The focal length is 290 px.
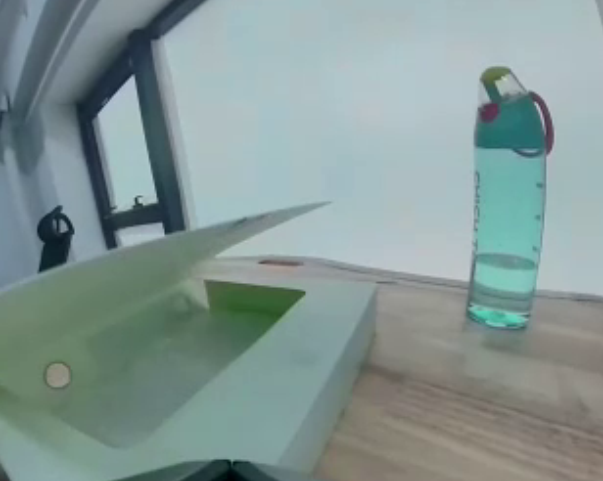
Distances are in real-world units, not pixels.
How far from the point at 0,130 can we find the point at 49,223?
1573 millimetres

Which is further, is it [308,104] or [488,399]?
[308,104]

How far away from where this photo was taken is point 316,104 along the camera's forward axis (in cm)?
91.9

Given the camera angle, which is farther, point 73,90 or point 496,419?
point 73,90

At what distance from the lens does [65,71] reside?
4.042ft

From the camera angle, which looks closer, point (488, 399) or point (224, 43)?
point (488, 399)

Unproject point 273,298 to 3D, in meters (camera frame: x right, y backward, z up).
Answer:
(-0.030, -0.322, -0.063)

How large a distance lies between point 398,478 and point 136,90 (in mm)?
1655

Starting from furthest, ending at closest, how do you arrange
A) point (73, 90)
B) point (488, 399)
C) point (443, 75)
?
1. point (73, 90)
2. point (443, 75)
3. point (488, 399)

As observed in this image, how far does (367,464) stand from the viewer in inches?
5.92

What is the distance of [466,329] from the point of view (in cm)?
31.5

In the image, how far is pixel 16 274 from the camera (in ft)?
6.139

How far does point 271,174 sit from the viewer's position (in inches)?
42.22

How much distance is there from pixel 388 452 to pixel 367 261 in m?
0.789

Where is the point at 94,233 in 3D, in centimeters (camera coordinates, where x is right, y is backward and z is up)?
(-141.7, -176.4, 11.4)

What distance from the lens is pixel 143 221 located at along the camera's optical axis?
1.597 metres

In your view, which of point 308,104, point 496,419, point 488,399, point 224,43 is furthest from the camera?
point 224,43

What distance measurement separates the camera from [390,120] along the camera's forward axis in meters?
0.808

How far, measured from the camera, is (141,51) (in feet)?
3.930

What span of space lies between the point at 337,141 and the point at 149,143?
91.0 centimetres

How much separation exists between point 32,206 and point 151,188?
4.495 ft

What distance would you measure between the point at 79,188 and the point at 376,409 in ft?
7.215

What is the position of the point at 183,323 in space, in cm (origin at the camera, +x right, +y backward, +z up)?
(-15.1, -34.7, -10.4)
